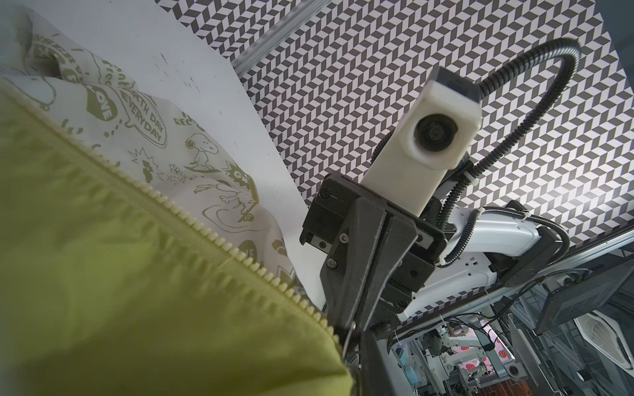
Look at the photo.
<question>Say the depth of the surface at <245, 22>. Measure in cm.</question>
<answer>Approx. 61.1 cm.</answer>
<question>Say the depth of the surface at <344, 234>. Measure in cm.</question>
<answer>Approx. 13.8 cm.</answer>
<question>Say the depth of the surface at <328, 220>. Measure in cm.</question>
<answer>Approx. 16.3 cm.</answer>
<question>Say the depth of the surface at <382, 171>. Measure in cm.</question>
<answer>Approx. 15.3 cm.</answer>
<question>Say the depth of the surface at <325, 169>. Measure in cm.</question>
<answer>Approx. 74.5 cm.</answer>
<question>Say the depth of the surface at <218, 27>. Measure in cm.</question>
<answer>Approx. 57.7 cm.</answer>
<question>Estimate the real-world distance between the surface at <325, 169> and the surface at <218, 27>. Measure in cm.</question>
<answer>Approx. 45.0 cm.</answer>
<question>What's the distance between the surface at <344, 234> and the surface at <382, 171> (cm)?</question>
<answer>Approx. 5.0 cm.</answer>
